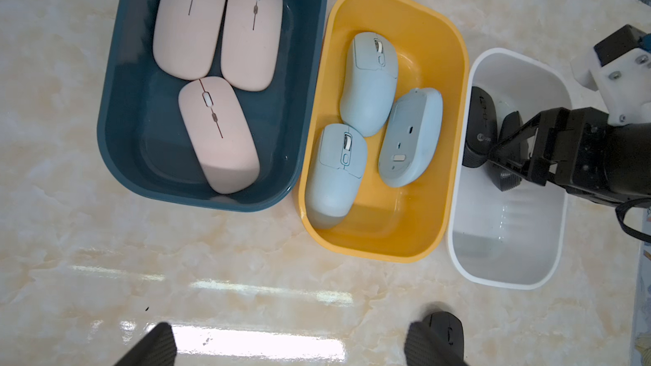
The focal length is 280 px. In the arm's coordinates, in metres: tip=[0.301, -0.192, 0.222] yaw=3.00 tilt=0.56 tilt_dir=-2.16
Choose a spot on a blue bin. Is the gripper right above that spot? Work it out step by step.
Blue bin: pixel (148, 154)
Going straight down, the gripper lands at: (240, 240)
Gap right in the picture ≈ -0.091 m
Gap up in the picture ≈ 0.083 m
Picture right, in the arm's axes = (cos(yaw), sin(yaw)) = (cos(3.00), sin(3.00)) = (-0.990, 0.141)
Picture up, in the arm's axes = (-sin(yaw), cos(yaw)) = (-0.141, -0.990)
Move = gap right × picture right + gap up × picture up = -0.091 × (-0.990, 0.141) + 0.083 × (-0.141, -0.990) = (0.078, -0.095) m
Goal = tip + move = (0.301, -0.192) + (0.078, -0.095) = (0.379, -0.287) m
Distance to move = √(0.078² + (-0.095)²) = 0.123 m
Lined up (within 0.02 m)? 0.123 ≥ 0.02, so no
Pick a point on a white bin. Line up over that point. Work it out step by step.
White bin: pixel (504, 237)
Going straight down, the gripper lands at: (240, 240)
Gap right in the picture ≈ 0.354 m
Gap up in the picture ≈ -0.011 m
Picture right, in the arm's axes = (cos(yaw), sin(yaw)) = (cos(3.00), sin(3.00)) = (-0.990, 0.141)
Picture up, in the arm's axes = (-sin(yaw), cos(yaw)) = (-0.141, -0.990)
Move = gap right × picture right + gap up × picture up = 0.354 × (-0.990, 0.141) + (-0.011) × (-0.141, -0.990) = (-0.349, 0.061) m
Goal = tip + move = (0.301, -0.192) + (-0.349, 0.061) = (-0.048, -0.131) m
Distance to move = √((-0.349)² + 0.061²) = 0.354 m
Lined up already (within 0.02 m)? 0.354 ≥ 0.02, so no
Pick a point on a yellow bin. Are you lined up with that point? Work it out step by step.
Yellow bin: pixel (393, 225)
Going straight down, the gripper lands at: (240, 240)
Gap right in the picture ≈ 0.182 m
Gap up in the picture ≈ 0.010 m
Picture right, in the arm's axes = (cos(yaw), sin(yaw)) = (cos(3.00), sin(3.00)) = (-0.990, 0.141)
Picture up, in the arm's axes = (-sin(yaw), cos(yaw)) = (-0.141, -0.990)
Move = gap right × picture right + gap up × picture up = 0.182 × (-0.990, 0.141) + 0.010 × (-0.141, -0.990) = (-0.182, 0.016) m
Goal = tip + move = (0.301, -0.192) + (-0.182, 0.016) = (0.119, -0.176) m
Distance to move = √((-0.182)² + 0.016²) = 0.183 m
Lined up (within 0.02 m)? 0.183 ≥ 0.02, so no
